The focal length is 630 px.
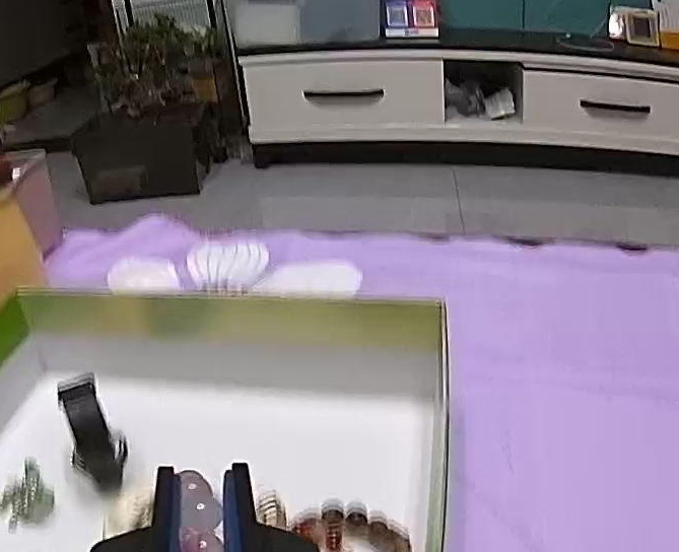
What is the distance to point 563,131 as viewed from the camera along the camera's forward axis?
179.5 centimetres

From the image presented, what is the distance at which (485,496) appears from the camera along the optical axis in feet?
1.02

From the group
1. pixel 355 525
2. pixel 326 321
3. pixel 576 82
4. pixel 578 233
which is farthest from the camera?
pixel 576 82

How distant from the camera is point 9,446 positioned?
1.127 ft

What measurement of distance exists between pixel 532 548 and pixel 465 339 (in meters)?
0.18

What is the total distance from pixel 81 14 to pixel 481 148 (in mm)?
2971

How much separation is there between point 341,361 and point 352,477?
0.232 feet

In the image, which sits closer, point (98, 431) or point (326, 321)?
point (98, 431)

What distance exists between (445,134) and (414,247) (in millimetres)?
1379

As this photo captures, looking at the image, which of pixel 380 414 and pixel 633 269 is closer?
pixel 380 414

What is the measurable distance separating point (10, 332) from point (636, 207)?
171.3 centimetres

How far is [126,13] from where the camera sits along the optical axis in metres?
2.02

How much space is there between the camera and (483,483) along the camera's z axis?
1.048ft

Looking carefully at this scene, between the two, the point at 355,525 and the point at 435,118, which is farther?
the point at 435,118

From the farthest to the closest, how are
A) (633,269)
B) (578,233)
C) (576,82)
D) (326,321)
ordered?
1. (576,82)
2. (578,233)
3. (633,269)
4. (326,321)

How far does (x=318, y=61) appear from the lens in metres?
1.76

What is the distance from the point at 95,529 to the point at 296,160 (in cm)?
177.5

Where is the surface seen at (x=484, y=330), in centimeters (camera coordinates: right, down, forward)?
(10.6, 3.7, 44.3)

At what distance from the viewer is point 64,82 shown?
3514 mm

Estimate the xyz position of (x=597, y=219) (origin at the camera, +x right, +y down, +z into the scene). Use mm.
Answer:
(715, -161, 1614)

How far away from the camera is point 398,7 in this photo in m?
1.77

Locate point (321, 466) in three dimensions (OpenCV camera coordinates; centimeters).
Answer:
(-0.8, 10.4, 33.3)

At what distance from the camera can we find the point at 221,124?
2039 millimetres
